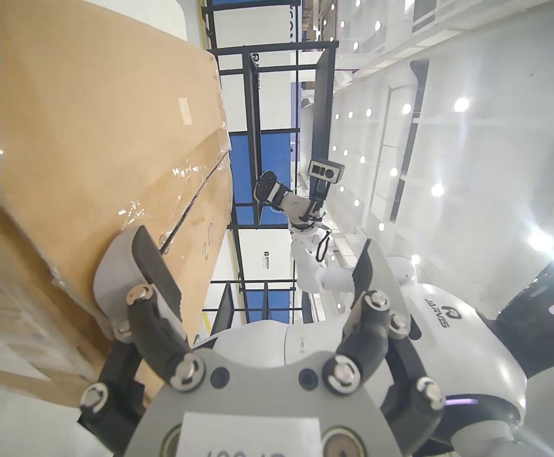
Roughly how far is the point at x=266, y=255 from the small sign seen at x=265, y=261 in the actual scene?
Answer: roughly 14 cm
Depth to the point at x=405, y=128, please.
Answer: roughly 430 cm
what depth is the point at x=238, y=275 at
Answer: roughly 385 cm
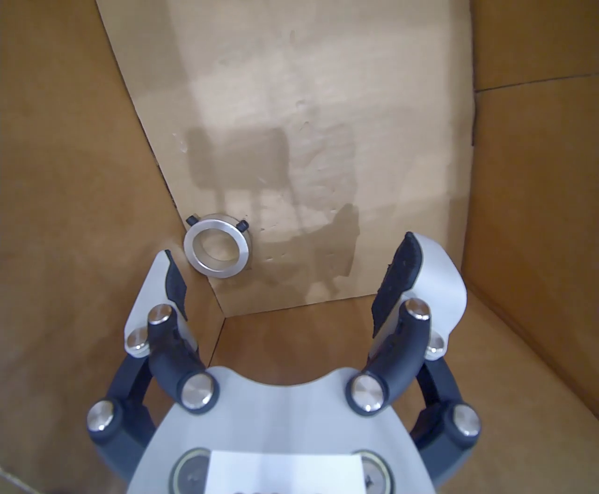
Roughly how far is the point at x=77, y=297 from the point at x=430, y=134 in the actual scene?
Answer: roughly 21 cm
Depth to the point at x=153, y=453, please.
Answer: roughly 5 cm
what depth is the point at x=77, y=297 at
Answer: roughly 9 cm
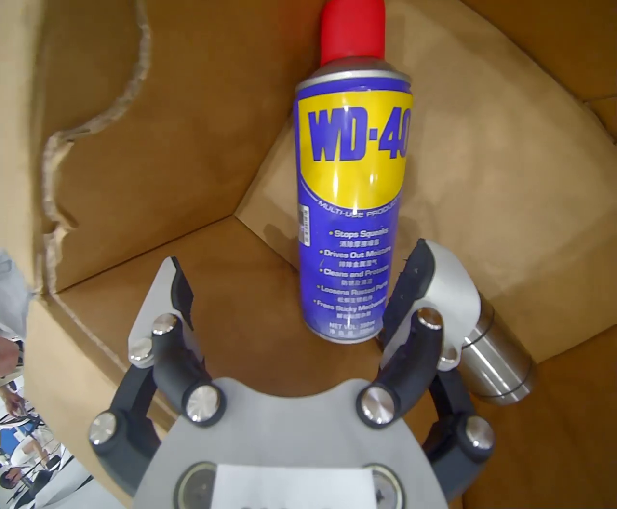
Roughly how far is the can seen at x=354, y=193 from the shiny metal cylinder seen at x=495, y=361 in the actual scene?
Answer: roughly 14 cm
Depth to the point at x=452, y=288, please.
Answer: roughly 8 cm
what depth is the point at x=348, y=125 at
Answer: roughly 10 cm
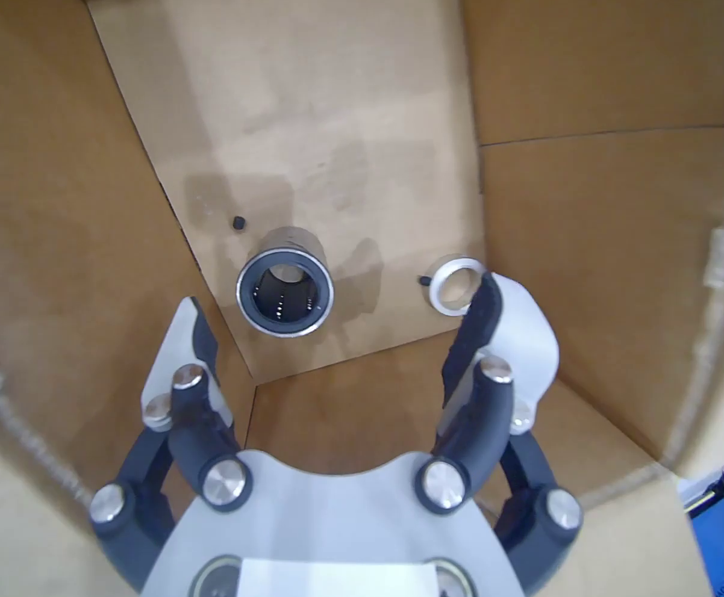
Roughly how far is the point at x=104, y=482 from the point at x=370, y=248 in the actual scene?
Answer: roughly 19 cm
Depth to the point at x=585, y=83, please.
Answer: roughly 11 cm
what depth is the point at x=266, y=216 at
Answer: roughly 19 cm
